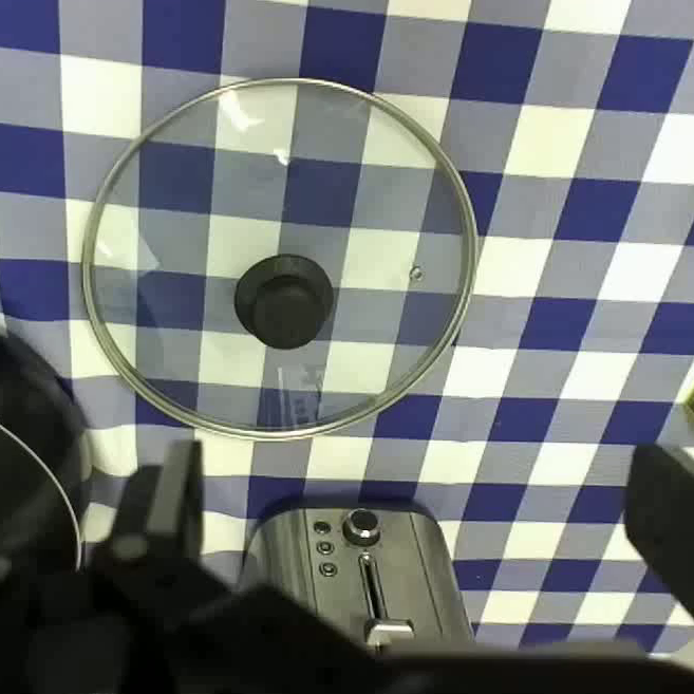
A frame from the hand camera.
the lid at column 281, row 241 how wide
Answer: approximately 247mm
Along the viewing direction, how far away is the lid at column 281, row 241?
Answer: approximately 482mm
